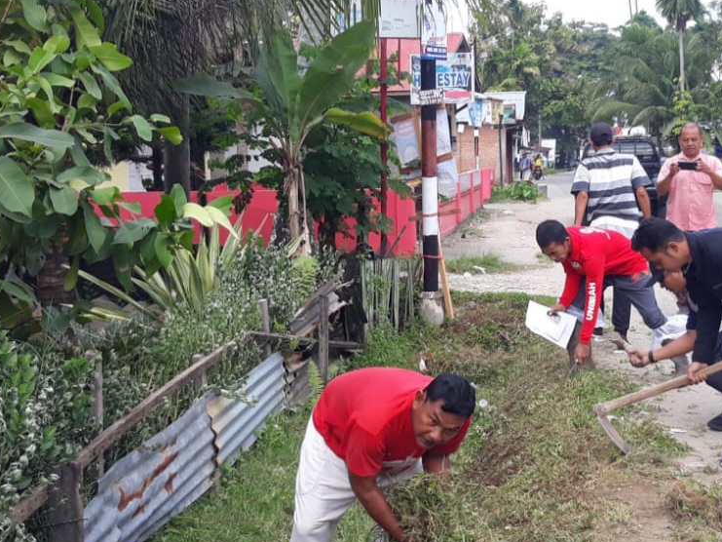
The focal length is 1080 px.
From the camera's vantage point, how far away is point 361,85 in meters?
11.0

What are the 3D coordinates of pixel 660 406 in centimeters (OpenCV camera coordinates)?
(211, 95, 751)

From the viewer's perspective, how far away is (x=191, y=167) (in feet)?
43.0

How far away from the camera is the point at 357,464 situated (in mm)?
4133

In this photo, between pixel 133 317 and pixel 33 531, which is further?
pixel 133 317

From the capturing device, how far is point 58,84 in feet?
15.7

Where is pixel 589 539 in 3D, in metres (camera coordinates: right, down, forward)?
(1.02, 1.20, 4.80)

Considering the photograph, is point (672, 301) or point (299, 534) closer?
point (299, 534)

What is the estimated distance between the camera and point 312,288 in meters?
8.67

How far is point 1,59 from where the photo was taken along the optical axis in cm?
542

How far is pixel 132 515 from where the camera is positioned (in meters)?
4.95

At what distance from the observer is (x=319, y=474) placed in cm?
442

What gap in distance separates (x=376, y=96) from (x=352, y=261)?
6.14 ft

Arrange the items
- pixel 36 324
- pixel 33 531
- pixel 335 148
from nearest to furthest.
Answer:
pixel 33 531 → pixel 36 324 → pixel 335 148

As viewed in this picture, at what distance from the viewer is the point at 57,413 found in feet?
14.4

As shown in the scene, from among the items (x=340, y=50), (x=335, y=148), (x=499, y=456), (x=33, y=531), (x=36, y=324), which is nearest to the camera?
(x=33, y=531)

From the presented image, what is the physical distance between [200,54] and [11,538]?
21.2 ft

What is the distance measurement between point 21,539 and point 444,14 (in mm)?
6587

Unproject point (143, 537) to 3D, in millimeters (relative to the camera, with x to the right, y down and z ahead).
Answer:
(-1019, 1257, 5195)

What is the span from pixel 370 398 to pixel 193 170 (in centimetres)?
962

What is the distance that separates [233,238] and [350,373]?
3.54 metres

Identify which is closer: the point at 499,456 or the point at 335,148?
the point at 499,456

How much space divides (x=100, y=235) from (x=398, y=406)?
1.49 meters
